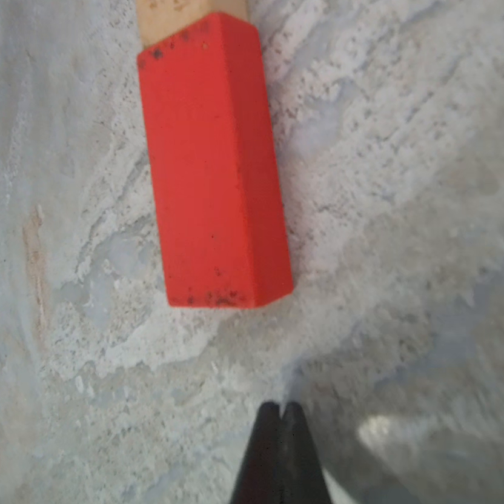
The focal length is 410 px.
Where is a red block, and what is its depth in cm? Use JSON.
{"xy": [217, 163], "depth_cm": 9.0}
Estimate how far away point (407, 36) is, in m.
0.08
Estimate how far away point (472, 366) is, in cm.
7.6
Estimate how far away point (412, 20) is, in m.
0.08
